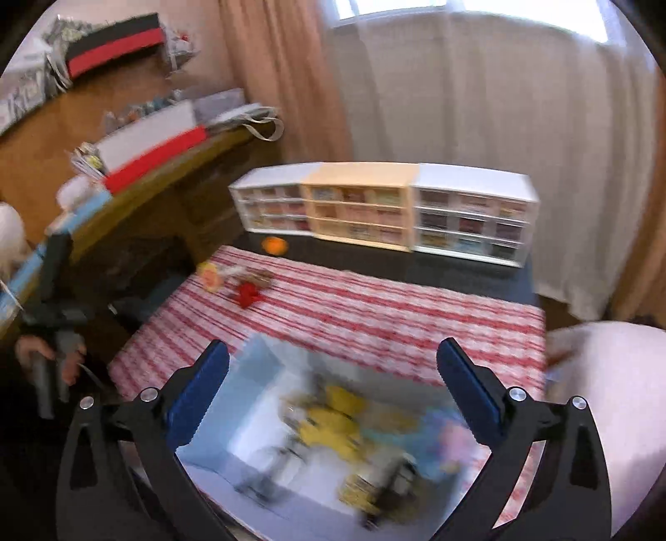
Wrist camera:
how much farther is point (249, 345) compared to point (478, 372)
(in mm)
Point (249, 345) sits 158 mm further back.

Could you tell me how far apart the counter near (478, 279) and point (287, 426) really are? (in mm)
That's roughly 313 mm.

Point (287, 426) is how far from the camera? (in mm)
224 mm or so.

What is the depth value of the counter near (478, 279)? (in mm)
I'd say 328 mm.

Would point (172, 172) be farther from the viewpoint than point (408, 282)?
Yes

How far off is point (263, 85) from whoever took this picture? (in mm)
It's 671 mm away.

point (130, 329) further than 210 mm from cam
Yes

